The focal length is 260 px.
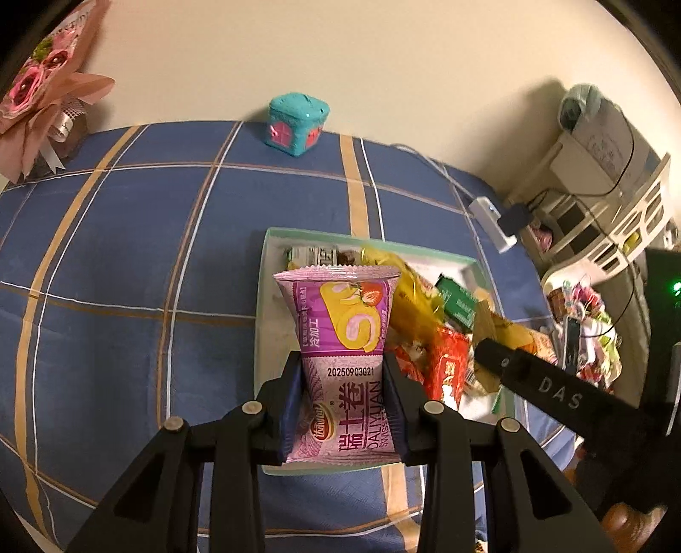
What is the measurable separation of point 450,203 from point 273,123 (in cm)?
34.3

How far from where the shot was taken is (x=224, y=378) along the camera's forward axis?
20.7 centimetres

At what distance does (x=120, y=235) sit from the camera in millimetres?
229

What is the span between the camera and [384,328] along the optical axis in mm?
108

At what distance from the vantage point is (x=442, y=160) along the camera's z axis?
0.523 m

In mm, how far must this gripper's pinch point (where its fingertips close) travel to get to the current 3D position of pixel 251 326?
135

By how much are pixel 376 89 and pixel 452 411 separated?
509 millimetres

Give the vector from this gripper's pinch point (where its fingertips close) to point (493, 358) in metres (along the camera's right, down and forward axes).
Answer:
(0.096, 0.006, 0.007)

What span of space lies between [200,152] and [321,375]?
0.399 m

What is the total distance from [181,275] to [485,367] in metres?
0.281

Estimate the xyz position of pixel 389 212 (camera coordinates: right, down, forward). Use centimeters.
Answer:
(7.4, -11.7, 36.9)

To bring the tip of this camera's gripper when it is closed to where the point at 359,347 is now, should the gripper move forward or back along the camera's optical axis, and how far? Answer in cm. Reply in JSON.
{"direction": "back", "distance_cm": 2.9}

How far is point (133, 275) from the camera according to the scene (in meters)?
0.216

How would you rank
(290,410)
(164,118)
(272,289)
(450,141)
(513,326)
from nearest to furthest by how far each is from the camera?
1. (290,410)
2. (513,326)
3. (272,289)
4. (164,118)
5. (450,141)

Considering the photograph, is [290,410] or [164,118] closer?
[290,410]

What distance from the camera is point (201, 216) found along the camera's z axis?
0.274 meters

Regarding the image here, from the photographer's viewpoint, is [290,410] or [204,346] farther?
[204,346]

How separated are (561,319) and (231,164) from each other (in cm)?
68.3

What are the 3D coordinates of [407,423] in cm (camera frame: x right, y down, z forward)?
(2.0, 3.9, 7.0)

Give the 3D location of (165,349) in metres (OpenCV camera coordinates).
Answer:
(-0.160, 0.053, 0.199)

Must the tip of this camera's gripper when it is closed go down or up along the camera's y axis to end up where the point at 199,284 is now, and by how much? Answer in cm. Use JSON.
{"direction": "up", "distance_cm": 4.2}

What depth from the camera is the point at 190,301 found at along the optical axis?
0.747ft

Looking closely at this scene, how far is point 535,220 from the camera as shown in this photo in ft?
1.996

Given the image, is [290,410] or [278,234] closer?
[290,410]

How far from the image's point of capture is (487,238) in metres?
0.436

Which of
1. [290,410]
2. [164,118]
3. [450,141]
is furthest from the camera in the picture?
[450,141]

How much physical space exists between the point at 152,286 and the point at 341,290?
0.222 metres
